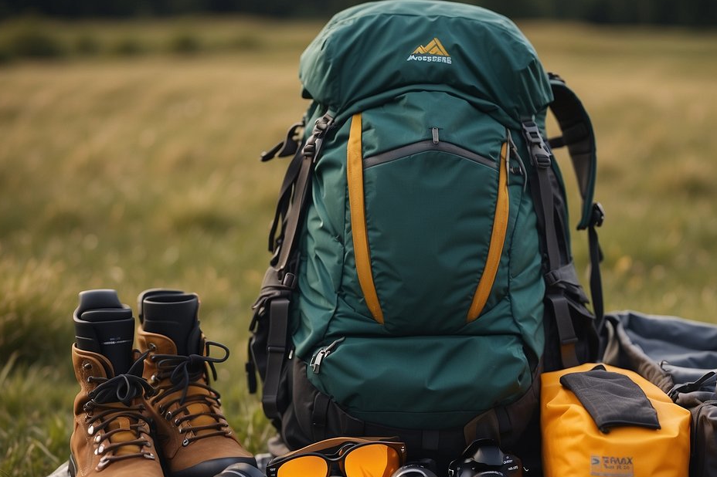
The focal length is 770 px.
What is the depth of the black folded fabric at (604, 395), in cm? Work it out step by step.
Edges: (560, 377), (660, 427)
Real size ≈ 39.6 cm
Size in pixels = √((660 - 560)² + (427 - 377)²) = 112 px
Distance = focal length · real size / size in pixels = 770 · 39.6 / 112 = 272.2 cm
